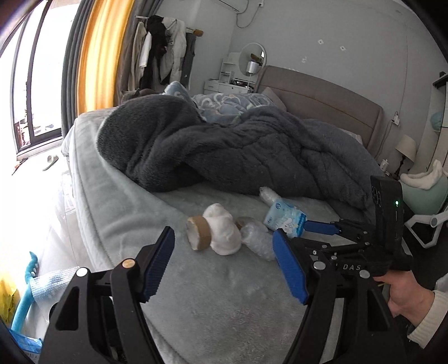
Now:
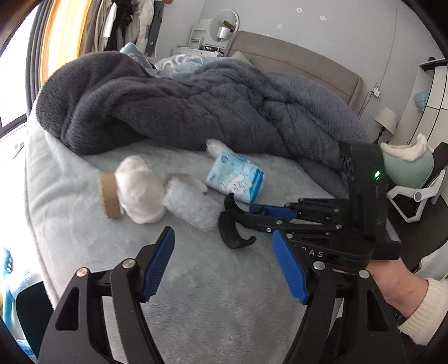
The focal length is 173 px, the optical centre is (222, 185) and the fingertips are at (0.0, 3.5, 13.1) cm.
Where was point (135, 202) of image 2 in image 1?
[226, 241]
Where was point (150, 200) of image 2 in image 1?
[235, 239]
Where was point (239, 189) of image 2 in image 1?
[289, 229]
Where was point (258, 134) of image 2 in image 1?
[299, 182]
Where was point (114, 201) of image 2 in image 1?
[207, 238]
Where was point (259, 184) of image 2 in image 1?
[303, 225]
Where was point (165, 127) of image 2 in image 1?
[229, 176]
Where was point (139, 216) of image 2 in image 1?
[224, 250]
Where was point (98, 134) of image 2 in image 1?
[170, 176]
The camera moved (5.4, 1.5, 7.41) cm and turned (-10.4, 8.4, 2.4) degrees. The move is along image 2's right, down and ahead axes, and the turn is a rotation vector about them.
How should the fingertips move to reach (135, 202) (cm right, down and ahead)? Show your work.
Match in image 1: (226, 241)
Lens distortion: too large to triangulate
Depth by eye ≈ 14.4 cm
Right of the camera ≈ -8.0 cm
Down from the camera ≈ 1.6 cm
From the fingertips = (right, down, depth) − fingertips = (-8.0, 1.6, 14.4) − (0.0, 3.5, 13.1) = (-8.0, -1.9, 1.3) cm
Would closing now pinch that exact spot? no
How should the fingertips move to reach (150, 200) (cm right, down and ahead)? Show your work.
Match in image 1: (235, 239)
Lens distortion: too large to triangulate
Depth by eye ≈ 15.1 cm
Right of the camera ≈ -6.8 cm
Down from the camera ≈ 1.4 cm
From the fingertips = (right, down, depth) − fingertips = (-6.8, 1.4, 15.1) − (0.0, 3.5, 13.1) = (-6.8, -2.1, 2.0) cm
Would closing now pinch that exact spot? no
